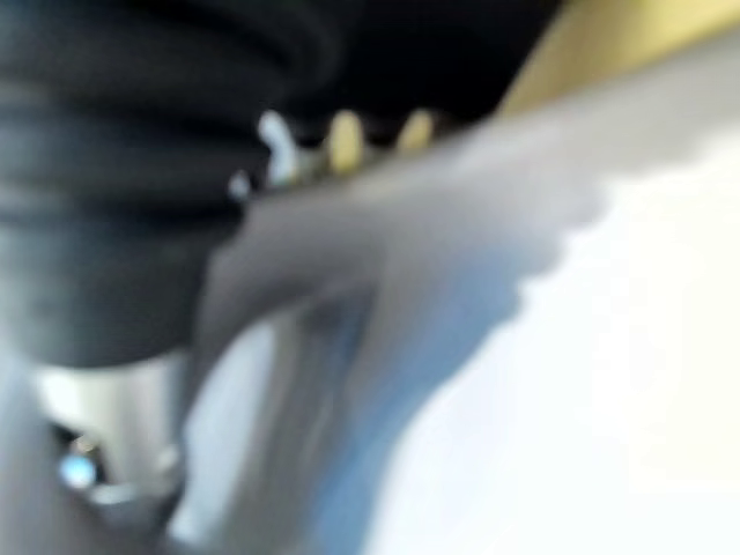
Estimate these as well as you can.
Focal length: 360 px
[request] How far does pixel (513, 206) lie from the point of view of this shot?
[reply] 9.8 cm
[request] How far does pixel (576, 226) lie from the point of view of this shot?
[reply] 10.4 cm
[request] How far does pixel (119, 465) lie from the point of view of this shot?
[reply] 7.1 cm
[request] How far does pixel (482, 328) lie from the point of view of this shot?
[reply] 11.4 cm
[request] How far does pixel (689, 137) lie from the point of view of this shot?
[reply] 9.0 cm
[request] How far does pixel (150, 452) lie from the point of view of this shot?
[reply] 7.2 cm
